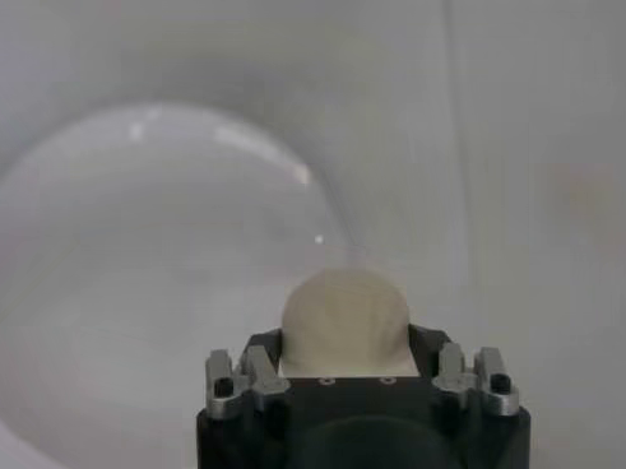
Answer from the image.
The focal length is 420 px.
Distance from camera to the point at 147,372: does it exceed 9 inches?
Yes

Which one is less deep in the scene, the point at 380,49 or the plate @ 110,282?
The plate @ 110,282

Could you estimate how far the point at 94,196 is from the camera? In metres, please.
About 0.354 metres

